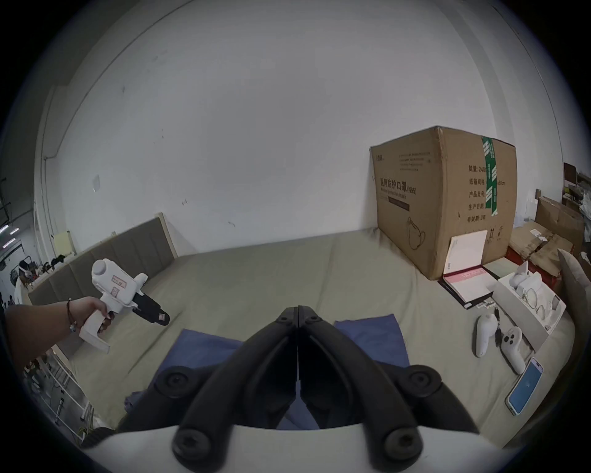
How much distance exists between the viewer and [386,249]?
0.739m

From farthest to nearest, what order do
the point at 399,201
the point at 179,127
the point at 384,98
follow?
1. the point at 179,127
2. the point at 384,98
3. the point at 399,201

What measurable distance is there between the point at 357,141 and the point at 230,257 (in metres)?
1.008

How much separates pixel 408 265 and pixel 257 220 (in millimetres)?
867

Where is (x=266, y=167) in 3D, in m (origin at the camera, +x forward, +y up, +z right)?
(0.962, 0.406, -0.168)

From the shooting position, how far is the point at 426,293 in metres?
0.425

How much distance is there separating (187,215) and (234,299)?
2.736 feet

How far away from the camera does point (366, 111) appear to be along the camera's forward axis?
0.798 m

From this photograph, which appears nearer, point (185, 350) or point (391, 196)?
point (185, 350)

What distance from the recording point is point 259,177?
0.985m

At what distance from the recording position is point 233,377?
0.046 m

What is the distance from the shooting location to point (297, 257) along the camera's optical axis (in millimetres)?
837

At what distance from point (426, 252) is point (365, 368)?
2.041 ft

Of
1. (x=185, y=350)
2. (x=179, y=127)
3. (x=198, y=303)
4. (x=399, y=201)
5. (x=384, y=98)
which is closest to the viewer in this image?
(x=185, y=350)

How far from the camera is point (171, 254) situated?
1139 millimetres

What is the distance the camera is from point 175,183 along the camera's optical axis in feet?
3.338

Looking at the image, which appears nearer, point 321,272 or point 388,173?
point 321,272

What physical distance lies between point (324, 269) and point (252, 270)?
1.086 feet

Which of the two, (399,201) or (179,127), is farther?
(179,127)

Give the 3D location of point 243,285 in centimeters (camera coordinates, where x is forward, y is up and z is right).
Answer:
(67.8, -19.7, -21.5)

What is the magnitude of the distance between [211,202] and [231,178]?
21.8 centimetres

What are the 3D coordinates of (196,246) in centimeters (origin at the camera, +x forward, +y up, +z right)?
(117.7, -7.3, -74.5)

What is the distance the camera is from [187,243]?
1.173 m
